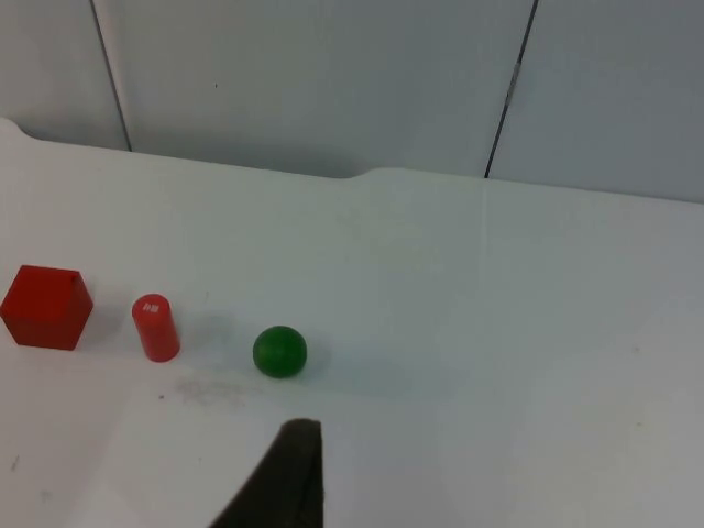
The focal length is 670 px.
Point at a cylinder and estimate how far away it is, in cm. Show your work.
Pixel: (152, 318)
Endpoints: (139, 333), (172, 322)
Apparent size = √((172 - 139)² + (333 - 322)²) = 35 px
Real size ≈ 2.6 cm
Depth = focal length × real size / apparent size = 670 × 2.6 / 35 = 49.8 cm
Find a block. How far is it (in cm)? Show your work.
Pixel: (47, 305)
Endpoints: (41, 347), (51, 268)
Apparent size = √((51 - 41)² + (347 - 268)²) = 80 px
Real size ≈ 6.6 cm
Depth = focal length × real size / apparent size = 670 × 6.6 / 80 = 55.3 cm
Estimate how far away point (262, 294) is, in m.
0.610
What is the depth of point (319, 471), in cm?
10.0
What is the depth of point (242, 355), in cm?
56.7
